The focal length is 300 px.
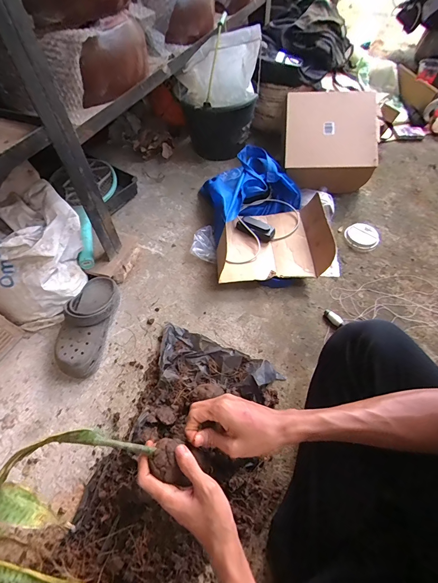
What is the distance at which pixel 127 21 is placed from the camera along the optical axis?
0.649 metres

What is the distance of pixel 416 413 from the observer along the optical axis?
0.362 m

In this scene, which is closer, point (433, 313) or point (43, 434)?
point (43, 434)

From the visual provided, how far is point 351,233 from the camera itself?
86.8cm

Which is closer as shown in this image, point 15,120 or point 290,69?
point 15,120

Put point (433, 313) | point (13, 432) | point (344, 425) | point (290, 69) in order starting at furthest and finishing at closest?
point (290, 69) > point (433, 313) > point (13, 432) > point (344, 425)

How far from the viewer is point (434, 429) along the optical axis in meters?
0.353

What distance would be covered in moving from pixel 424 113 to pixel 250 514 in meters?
1.440

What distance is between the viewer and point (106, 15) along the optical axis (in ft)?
2.004

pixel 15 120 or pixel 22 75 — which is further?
pixel 15 120

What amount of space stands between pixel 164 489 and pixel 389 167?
113.0cm

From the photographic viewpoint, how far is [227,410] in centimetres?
37.2

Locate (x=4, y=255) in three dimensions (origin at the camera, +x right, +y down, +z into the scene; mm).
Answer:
(-430, -72, 610)

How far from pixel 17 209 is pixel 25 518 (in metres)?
0.575

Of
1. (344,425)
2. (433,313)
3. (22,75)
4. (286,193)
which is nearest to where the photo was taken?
(344,425)

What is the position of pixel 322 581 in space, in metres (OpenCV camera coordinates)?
(0.136, 0.382, 0.400)

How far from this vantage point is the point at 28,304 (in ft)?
2.208

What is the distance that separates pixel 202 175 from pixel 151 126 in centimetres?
38.1

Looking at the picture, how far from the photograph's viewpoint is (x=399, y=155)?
106.0 cm

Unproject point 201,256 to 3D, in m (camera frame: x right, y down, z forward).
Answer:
(-0.047, -0.096, 0.837)

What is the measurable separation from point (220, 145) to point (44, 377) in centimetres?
85.9

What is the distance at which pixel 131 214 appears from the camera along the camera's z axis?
3.132 ft

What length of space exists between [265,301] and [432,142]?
0.919 metres
